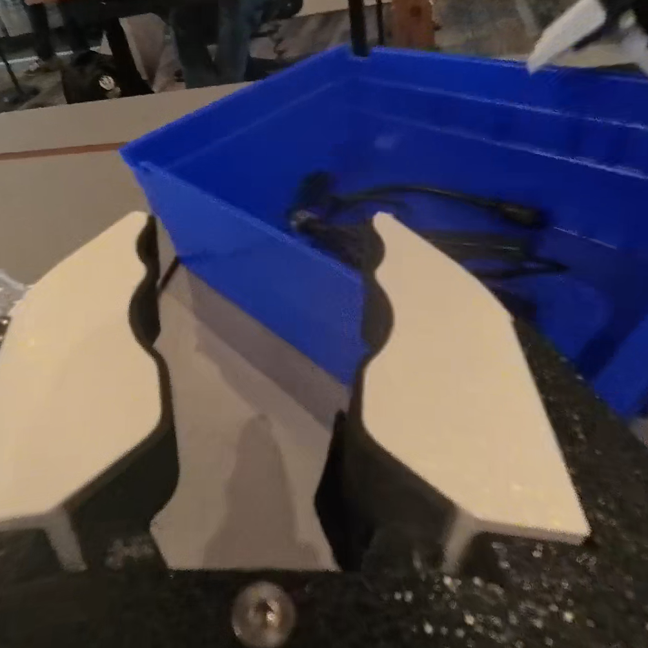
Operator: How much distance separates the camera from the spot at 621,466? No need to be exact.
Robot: 8 cm
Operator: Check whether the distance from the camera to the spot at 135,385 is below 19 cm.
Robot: yep
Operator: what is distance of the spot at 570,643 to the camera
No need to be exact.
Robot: 6 cm
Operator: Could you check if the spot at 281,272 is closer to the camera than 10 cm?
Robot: nope
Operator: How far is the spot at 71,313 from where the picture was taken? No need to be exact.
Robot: 9 cm
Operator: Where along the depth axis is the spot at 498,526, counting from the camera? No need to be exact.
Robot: 7 cm
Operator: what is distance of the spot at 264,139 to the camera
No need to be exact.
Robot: 38 cm
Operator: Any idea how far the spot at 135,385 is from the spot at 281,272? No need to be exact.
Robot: 17 cm
